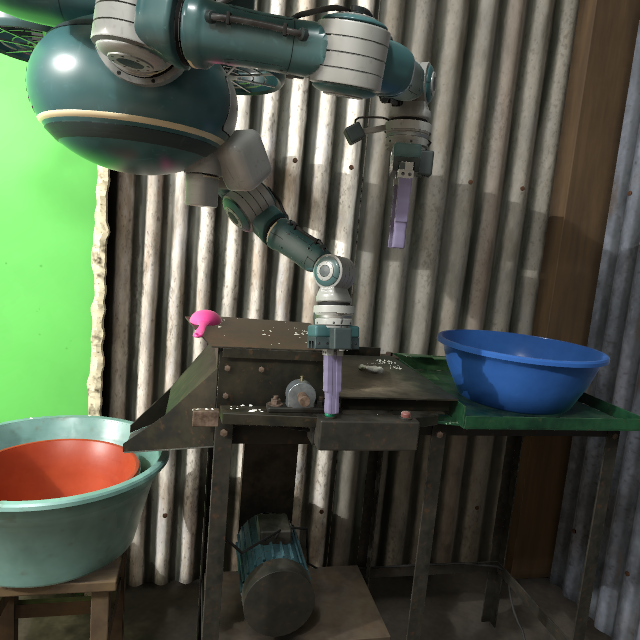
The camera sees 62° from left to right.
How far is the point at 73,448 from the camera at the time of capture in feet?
3.975

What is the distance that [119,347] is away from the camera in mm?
1444

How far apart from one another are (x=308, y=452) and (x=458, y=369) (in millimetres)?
648

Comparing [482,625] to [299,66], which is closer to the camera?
[299,66]

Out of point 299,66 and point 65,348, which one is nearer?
point 299,66

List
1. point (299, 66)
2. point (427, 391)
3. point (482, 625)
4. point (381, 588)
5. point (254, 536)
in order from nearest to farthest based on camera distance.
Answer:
point (299, 66)
point (427, 391)
point (254, 536)
point (482, 625)
point (381, 588)

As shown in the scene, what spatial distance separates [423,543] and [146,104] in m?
0.913

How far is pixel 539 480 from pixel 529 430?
76.2 cm

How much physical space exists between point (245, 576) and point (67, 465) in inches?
18.48

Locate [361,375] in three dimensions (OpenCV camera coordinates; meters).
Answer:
(0.087, 0.117, 1.125)

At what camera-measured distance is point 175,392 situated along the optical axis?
108.8 cm

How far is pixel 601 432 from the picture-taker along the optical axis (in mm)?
1111

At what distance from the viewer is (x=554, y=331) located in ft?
5.391

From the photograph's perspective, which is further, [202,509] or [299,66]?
[202,509]

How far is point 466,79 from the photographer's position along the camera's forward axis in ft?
5.093

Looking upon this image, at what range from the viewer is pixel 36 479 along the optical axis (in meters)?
1.175

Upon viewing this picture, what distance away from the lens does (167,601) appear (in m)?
1.507

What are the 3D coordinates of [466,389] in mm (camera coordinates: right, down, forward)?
(317, 150, 1158)

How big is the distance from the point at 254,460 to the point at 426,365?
51.8 cm

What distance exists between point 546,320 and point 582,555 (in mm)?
732

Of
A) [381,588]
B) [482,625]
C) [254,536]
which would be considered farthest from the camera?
[381,588]

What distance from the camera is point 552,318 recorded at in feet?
5.363

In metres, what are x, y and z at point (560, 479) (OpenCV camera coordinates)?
(0.779, 0.516, 1.733)
